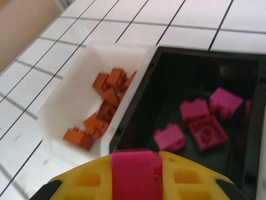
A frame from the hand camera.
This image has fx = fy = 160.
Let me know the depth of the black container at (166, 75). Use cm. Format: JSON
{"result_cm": 22.8}
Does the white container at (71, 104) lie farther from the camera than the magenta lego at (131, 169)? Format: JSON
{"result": true}
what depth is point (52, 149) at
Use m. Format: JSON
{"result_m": 0.235}
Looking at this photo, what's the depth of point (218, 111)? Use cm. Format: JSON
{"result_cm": 20.4}
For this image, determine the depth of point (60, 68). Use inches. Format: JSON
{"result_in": 15.4}
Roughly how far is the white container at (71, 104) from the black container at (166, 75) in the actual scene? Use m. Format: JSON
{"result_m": 0.154}
